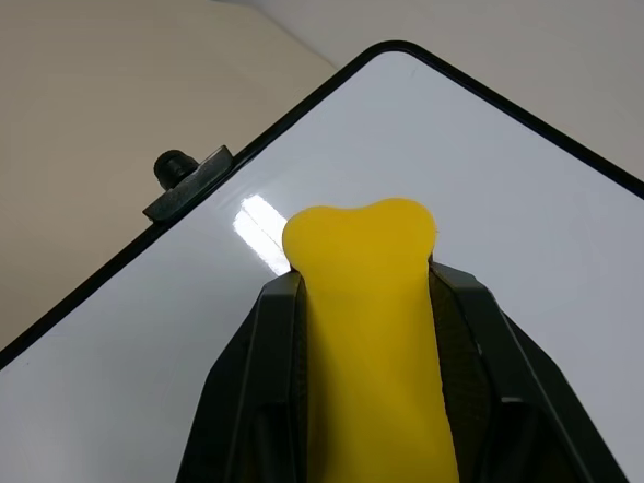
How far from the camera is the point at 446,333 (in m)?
0.09

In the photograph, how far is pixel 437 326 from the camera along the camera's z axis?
9.0 centimetres

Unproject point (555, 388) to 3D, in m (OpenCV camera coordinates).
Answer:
(0.035, 0.022, 0.064)

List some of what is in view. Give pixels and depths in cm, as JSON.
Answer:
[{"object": "eraser", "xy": [372, 342], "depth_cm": 9.1}]

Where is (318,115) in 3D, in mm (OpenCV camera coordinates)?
(-1, -39, 133)

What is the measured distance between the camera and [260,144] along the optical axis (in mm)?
131

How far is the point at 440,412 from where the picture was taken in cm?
8.5

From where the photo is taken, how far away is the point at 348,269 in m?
0.10

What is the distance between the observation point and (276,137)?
0.434ft

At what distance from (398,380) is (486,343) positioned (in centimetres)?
2.4

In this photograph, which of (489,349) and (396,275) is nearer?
(489,349)

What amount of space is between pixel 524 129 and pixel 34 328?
144mm

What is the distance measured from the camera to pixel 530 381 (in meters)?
0.06

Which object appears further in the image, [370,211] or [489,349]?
[370,211]

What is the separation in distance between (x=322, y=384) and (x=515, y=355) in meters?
0.04

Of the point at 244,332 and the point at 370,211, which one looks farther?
the point at 370,211

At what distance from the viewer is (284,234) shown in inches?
4.09

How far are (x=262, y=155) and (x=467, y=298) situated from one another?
7.6 cm
